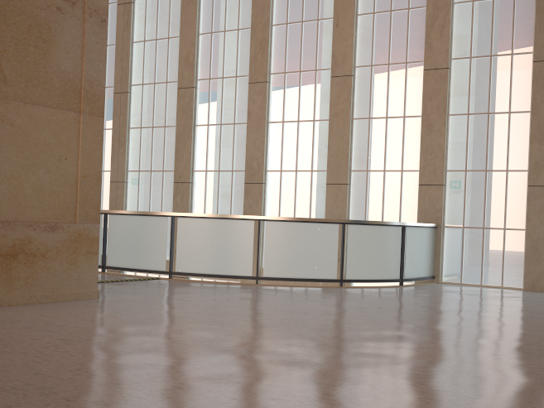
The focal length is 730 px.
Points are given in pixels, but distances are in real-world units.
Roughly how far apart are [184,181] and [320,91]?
6371 millimetres

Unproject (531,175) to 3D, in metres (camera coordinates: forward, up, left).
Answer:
(20.15, 0.82, -7.27)

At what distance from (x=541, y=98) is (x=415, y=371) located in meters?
14.2

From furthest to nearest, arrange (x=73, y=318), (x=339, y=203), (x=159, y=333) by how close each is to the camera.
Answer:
(x=339, y=203) > (x=73, y=318) > (x=159, y=333)

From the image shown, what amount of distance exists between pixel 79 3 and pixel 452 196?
1222cm

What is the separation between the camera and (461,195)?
21.4m

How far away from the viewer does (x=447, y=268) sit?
21.6 meters

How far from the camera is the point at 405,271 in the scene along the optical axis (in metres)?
20.0

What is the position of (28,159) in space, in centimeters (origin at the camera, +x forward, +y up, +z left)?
(1320, 78, 425)

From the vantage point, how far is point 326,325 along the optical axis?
38.3 ft

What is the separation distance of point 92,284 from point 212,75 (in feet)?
46.3

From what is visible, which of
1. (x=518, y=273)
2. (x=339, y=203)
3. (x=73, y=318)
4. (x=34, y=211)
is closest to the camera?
(x=73, y=318)

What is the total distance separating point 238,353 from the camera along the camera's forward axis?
8.96m

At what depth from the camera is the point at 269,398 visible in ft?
22.1

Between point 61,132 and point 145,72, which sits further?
point 145,72

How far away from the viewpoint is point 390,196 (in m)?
22.8

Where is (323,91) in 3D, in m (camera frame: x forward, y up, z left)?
(24.31, 3.72, -1.71)

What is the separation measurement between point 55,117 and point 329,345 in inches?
276

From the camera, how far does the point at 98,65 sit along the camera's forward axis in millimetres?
14428

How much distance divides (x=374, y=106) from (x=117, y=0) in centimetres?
1257

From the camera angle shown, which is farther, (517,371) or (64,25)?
(64,25)

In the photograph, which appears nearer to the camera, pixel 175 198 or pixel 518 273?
pixel 518 273

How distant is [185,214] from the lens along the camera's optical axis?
63.4 feet
